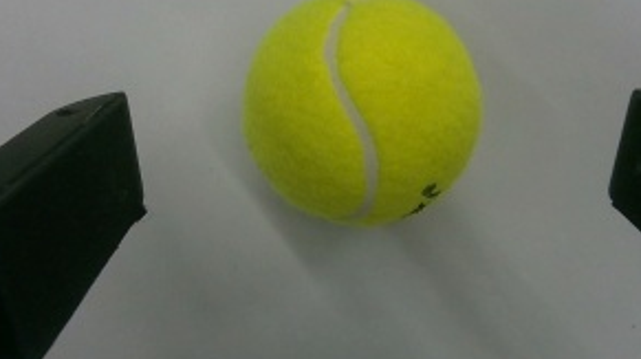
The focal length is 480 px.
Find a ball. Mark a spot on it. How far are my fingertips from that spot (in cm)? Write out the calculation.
Where the fingertips would meet: at (378, 144), depth ~ 11.2 cm
Ball: at (364, 104), depth ~ 10.9 cm
Forward = object depth - fingertip depth = 10.9 - 11.2 = -0.3 cm
Right of the fingertips ~ -0.3 cm
Down from the fingertips ~ -0.9 cm
Straight-line distance = sqrt(forward**2 + right**2 + down**2) = sqrt((-0.3)**2 + (-0.3)**2 + (-0.9)**2) = 1.0 cm
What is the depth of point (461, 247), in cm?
16.3
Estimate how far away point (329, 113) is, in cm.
11.0
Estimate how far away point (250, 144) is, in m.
0.130
